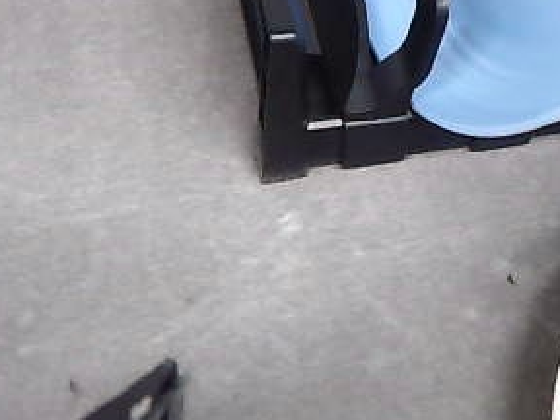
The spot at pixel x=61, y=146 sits 32.5 cm from the camera.
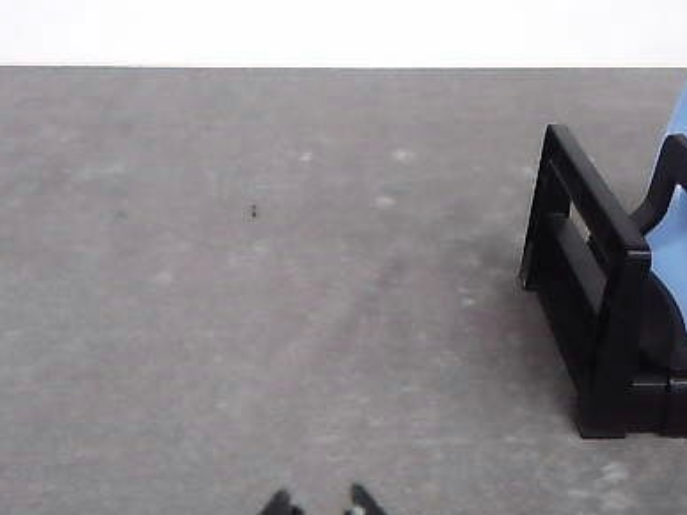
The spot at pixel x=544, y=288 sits 38.7 cm from the camera.
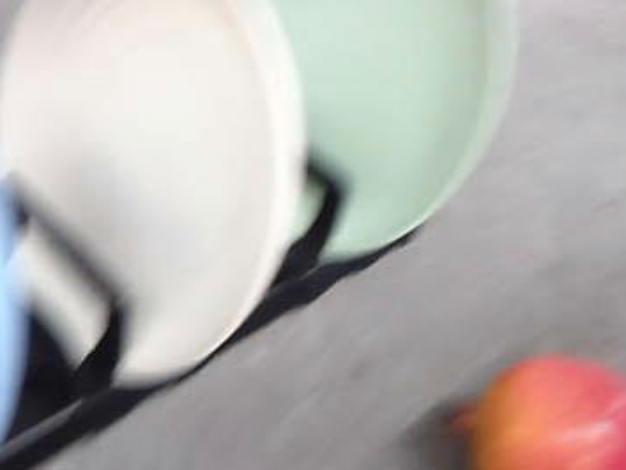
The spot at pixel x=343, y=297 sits 49.2 cm from the camera.
